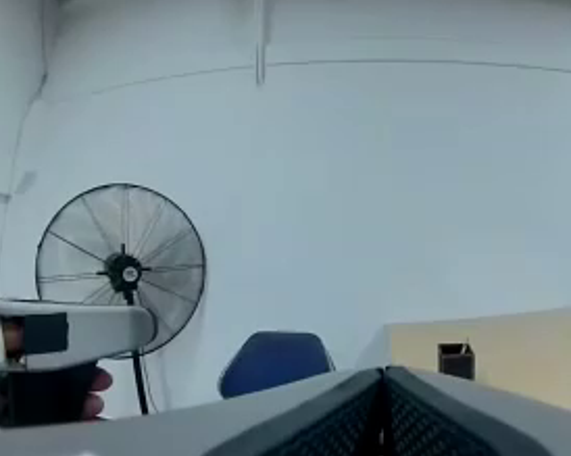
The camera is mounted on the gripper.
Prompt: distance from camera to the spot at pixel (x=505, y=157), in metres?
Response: ~1.30 m

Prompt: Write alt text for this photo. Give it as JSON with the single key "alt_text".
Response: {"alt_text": "A large black pedestal fan and the back of a blue chair in front of a plain pale wall, seen past the gripper."}

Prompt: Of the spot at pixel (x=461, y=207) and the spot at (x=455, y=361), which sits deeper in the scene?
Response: the spot at pixel (x=461, y=207)

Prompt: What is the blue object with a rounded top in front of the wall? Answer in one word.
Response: Chair

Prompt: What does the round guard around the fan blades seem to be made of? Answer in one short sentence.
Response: It seems to be made of thin metal wire.

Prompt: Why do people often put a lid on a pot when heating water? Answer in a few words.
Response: To make it boil faster

